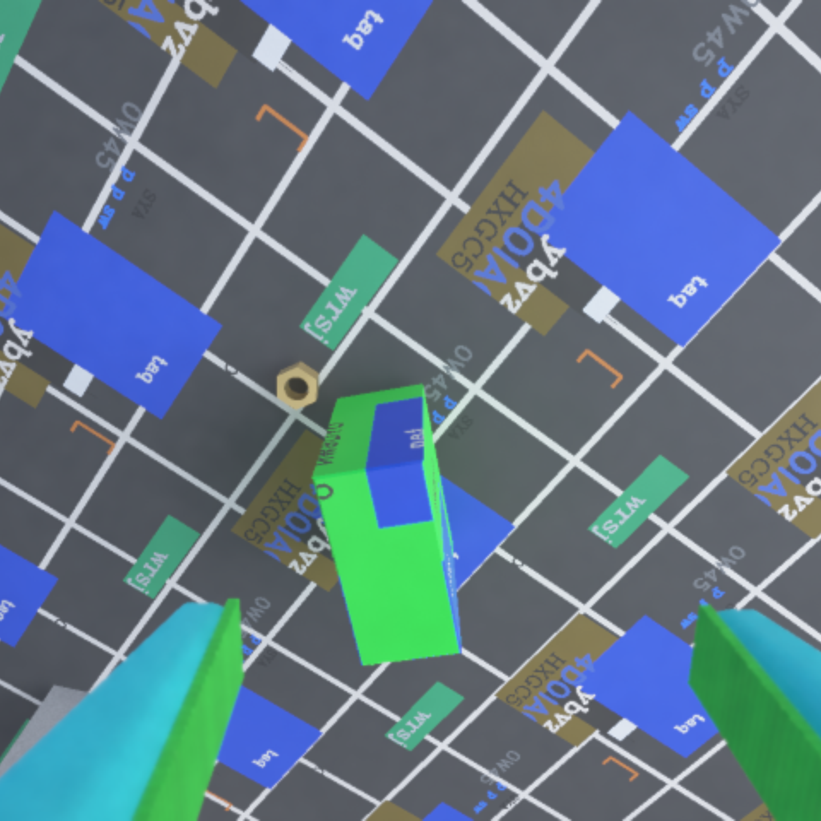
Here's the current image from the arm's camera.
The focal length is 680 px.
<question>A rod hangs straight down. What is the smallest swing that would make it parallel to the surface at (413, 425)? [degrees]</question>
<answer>0 deg</answer>
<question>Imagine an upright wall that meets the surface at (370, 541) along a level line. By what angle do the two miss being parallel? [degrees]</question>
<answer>90 deg</answer>
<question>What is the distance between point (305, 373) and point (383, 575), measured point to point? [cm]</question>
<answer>9.0 cm</answer>
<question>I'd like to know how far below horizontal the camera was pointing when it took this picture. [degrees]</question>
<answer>69 deg</answer>
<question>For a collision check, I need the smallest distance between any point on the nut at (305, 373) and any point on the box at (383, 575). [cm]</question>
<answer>0.8 cm</answer>
